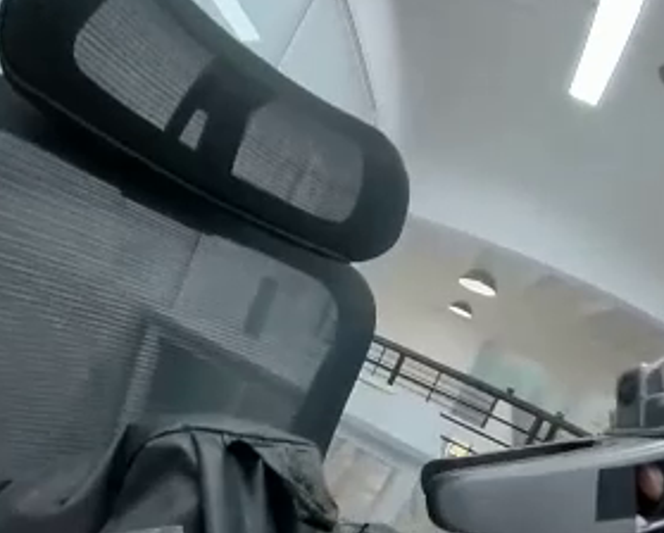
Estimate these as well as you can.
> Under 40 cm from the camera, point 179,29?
yes
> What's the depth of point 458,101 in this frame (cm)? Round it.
322 cm
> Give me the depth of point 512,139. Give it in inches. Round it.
127 in
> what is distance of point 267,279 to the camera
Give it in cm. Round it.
38 cm
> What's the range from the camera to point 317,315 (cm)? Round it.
42 cm
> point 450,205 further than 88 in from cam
yes
